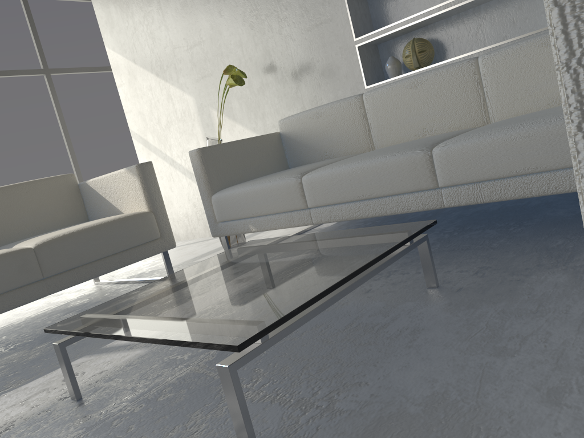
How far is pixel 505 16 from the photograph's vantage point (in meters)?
2.37

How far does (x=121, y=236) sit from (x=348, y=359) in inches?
58.5

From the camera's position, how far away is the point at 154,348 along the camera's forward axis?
4.95 ft

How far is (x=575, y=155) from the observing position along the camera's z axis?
0.35 meters

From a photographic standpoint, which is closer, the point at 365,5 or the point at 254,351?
the point at 254,351

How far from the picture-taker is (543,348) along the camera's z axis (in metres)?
0.93

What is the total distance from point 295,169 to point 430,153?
756mm

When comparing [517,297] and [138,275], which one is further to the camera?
[138,275]

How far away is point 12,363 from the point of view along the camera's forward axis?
1.76 meters

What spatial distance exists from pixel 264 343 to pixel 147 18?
11.0 feet

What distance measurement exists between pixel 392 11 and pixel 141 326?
229 centimetres

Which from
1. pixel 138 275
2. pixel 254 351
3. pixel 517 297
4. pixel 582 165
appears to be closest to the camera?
pixel 582 165

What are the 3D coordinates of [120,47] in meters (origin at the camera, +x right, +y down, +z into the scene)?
(-1.33, -1.33, 3.90)

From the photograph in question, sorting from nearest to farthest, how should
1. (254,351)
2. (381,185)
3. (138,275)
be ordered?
(254,351), (381,185), (138,275)

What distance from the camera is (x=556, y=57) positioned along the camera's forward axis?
0.35 metres

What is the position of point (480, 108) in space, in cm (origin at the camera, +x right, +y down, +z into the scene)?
(79, -46, 212)

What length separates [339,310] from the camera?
143cm

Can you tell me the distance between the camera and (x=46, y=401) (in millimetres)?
1312

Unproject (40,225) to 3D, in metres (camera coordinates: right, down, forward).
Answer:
(-1.29, 0.03, 2.60)

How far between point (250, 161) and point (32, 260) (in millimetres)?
1132

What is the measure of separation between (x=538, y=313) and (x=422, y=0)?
201cm

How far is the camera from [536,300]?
3.77 feet

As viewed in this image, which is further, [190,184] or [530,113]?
[190,184]
